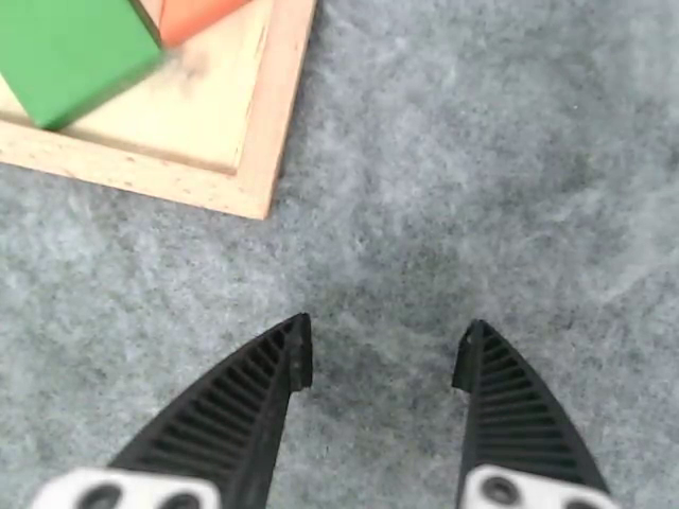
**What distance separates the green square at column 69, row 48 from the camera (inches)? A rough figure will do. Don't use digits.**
Five inches.

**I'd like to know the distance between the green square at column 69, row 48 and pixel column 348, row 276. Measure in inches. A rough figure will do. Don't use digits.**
Four inches.

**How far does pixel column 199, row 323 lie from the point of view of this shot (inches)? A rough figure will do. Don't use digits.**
Five inches.

